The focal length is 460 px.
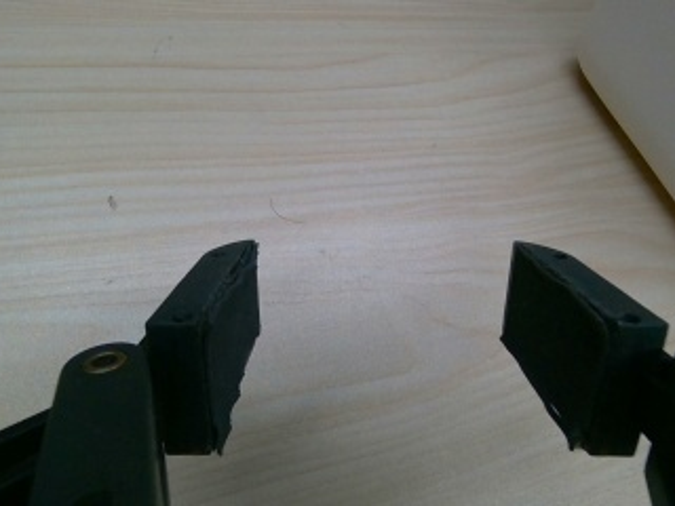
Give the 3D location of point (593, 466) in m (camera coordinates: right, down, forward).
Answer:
(0.074, 0.062, 0.130)

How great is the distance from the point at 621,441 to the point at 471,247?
9.7cm

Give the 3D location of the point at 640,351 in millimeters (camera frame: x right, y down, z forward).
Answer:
(46, 15, 67)

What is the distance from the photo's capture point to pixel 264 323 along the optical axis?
0.451 ft

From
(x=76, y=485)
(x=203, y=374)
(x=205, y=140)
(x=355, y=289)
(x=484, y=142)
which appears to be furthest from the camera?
(x=484, y=142)

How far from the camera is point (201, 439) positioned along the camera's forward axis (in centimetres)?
7.4

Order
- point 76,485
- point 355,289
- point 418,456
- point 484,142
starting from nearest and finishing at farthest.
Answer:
1. point 76,485
2. point 418,456
3. point 355,289
4. point 484,142

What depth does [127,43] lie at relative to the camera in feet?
0.625

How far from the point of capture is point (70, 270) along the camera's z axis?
5.37 inches

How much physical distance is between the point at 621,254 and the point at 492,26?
0.142 m

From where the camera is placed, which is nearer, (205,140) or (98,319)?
(98,319)

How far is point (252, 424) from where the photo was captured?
122mm

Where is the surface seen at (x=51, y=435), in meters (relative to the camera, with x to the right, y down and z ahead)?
(-0.034, 0.022, 0.055)

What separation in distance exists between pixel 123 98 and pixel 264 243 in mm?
83

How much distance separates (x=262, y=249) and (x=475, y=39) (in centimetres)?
16.8

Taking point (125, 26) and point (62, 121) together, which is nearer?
point (62, 121)

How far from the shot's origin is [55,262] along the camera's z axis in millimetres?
137

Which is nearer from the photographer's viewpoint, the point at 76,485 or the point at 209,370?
the point at 76,485

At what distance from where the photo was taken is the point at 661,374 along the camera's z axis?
0.068 meters

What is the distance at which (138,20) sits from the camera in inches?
7.82

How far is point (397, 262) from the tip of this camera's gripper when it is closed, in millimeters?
44

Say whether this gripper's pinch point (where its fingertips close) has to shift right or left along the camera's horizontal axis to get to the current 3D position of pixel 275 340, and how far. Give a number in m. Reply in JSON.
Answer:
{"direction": "left", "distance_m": 0.030}

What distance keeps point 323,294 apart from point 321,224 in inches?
1.05

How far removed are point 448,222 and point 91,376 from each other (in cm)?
13.2

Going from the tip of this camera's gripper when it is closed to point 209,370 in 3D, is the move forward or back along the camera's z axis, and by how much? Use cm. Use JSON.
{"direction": "back", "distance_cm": 4.1}

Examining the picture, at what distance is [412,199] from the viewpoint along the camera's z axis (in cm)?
17.2

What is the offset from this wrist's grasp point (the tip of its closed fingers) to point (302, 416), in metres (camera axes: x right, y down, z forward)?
(-0.021, 0.037, 0.012)
